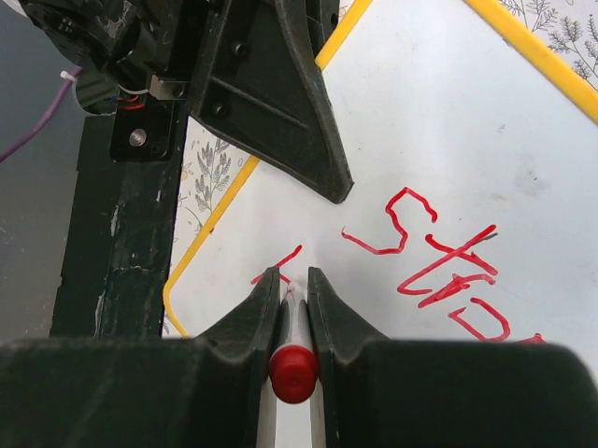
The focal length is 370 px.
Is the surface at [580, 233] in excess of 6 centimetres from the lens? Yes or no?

Yes

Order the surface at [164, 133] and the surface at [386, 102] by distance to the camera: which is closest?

The surface at [386, 102] is closer to the camera.

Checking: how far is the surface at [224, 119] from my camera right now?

Roughly 17.7 centimetres.

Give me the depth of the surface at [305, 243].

Somewhere near 19.0 centimetres.

